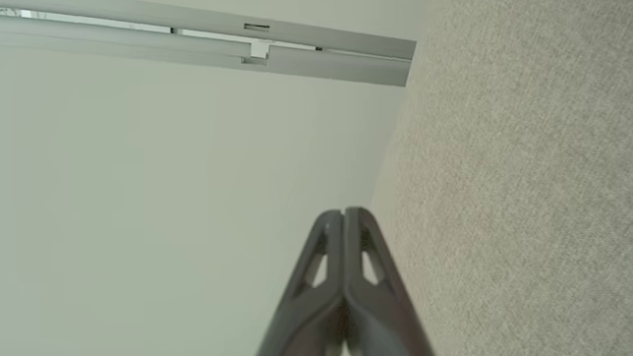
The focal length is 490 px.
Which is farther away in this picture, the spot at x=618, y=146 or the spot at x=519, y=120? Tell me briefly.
It would be the spot at x=519, y=120.
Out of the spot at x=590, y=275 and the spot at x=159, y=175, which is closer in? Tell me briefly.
I'd say the spot at x=590, y=275.
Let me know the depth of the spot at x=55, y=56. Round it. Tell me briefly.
66 cm from the camera.
